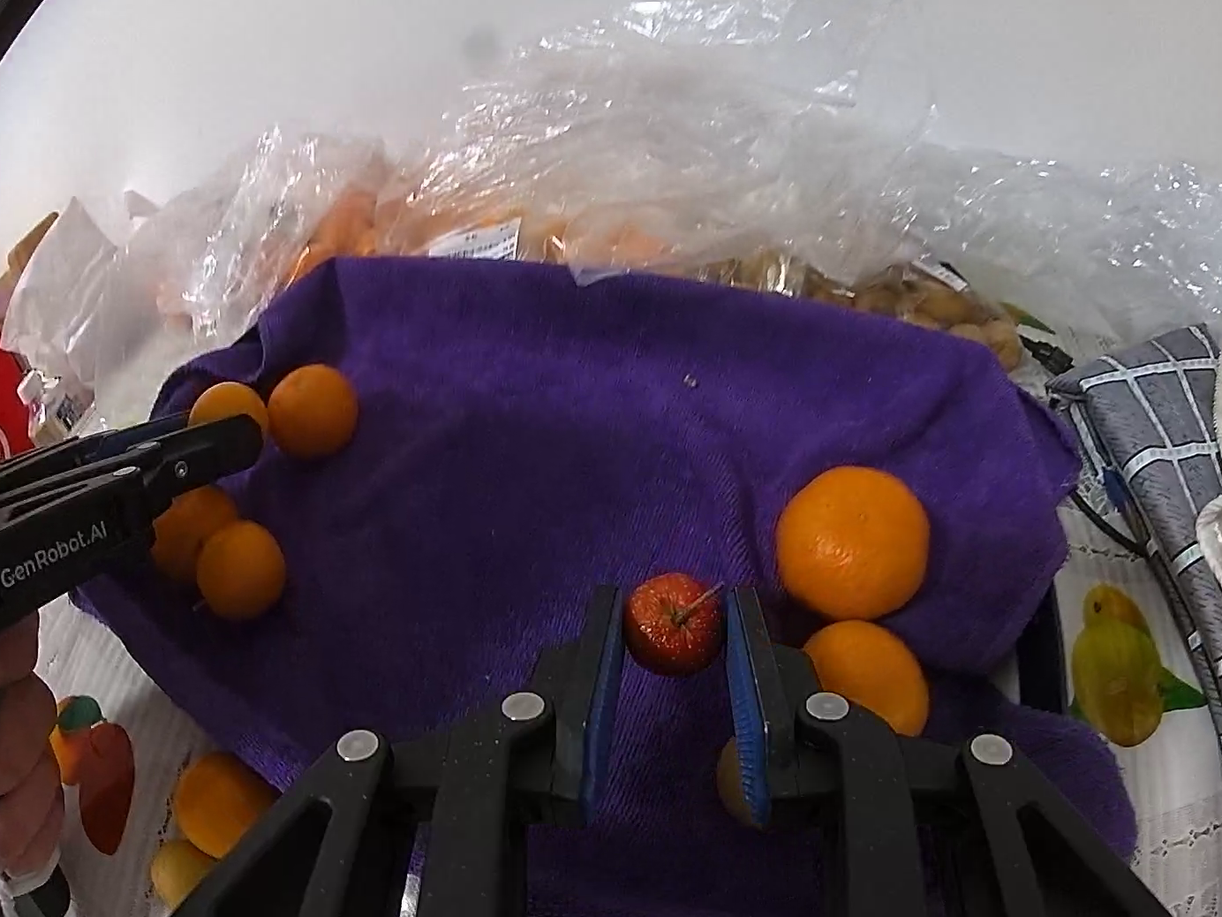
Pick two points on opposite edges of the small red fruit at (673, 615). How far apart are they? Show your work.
True size ~ 2.3 cm
Edge pixels: (673, 572), (673, 677)
Apparent size = 677 - 572 = 105 px
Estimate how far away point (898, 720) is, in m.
0.102
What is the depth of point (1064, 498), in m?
0.182
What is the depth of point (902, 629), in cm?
13.4
